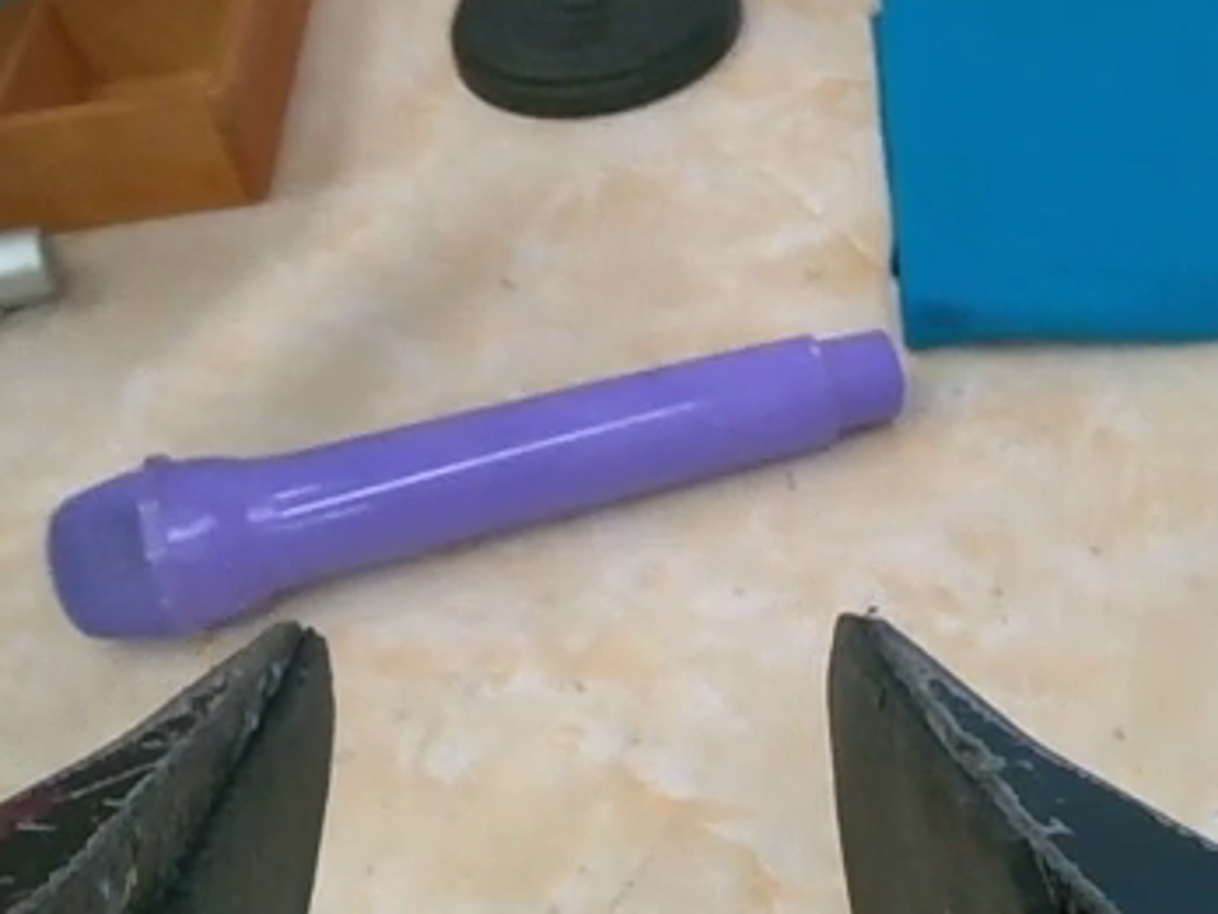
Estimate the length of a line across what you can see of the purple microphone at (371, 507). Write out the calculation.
Actual span ~ 23.2 cm
Endpoints: (50, 569), (899, 407)
Apparent span = sqrt((899 - 50)**2 + (569 - 407)**2) = 864 px
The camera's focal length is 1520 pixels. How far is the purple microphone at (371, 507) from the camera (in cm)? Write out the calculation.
Depth = focal length * actual span / apparent span = 1520 * 23.2 / 864 = 40.8 cm
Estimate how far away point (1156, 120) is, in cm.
46.7
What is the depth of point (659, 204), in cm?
51.3
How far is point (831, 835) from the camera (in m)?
0.351
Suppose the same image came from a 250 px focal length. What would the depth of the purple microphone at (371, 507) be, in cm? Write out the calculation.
Depth = focal length * actual span / apparent span = 250 * 23.2 / 864 = 6.7 cm
